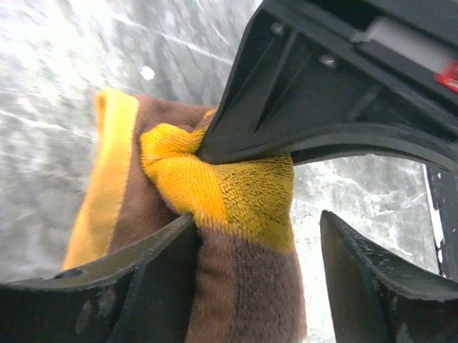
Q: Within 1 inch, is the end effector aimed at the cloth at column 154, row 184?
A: No
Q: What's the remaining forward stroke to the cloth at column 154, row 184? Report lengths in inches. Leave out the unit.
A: 0.5
